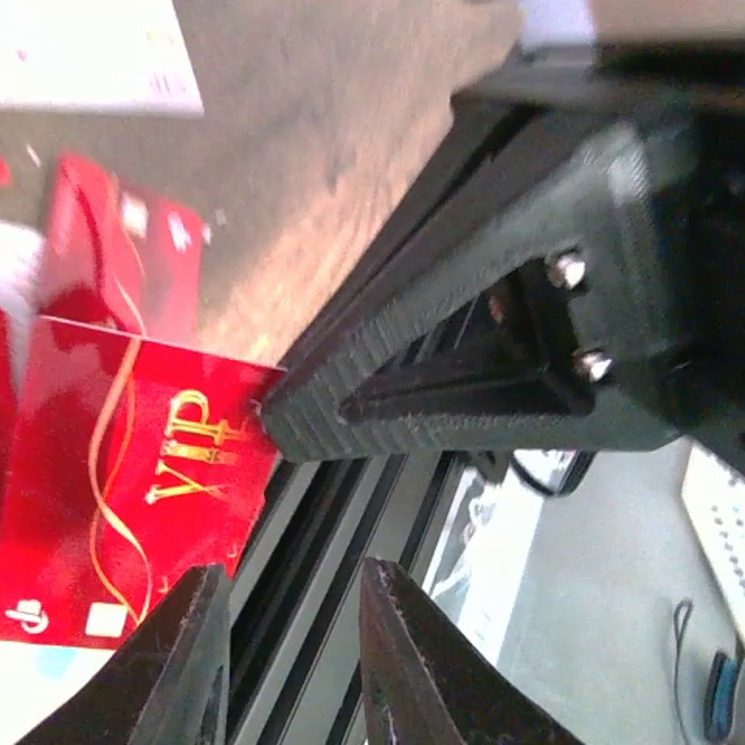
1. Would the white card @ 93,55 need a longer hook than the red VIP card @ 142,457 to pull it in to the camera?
yes
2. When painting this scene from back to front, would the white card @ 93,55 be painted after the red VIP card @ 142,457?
no
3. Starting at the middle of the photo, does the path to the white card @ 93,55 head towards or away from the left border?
towards
